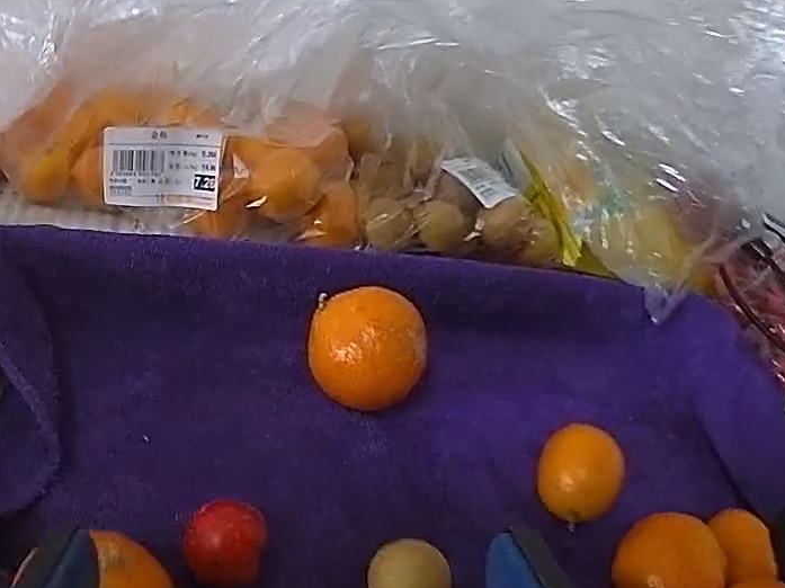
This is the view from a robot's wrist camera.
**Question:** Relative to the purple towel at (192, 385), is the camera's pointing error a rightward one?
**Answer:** yes

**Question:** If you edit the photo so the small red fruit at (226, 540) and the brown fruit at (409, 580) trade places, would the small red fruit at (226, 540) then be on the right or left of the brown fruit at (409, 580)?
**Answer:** right

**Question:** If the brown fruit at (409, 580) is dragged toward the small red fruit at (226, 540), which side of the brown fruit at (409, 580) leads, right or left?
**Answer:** left

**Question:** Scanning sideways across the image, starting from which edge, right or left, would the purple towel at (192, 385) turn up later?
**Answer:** right

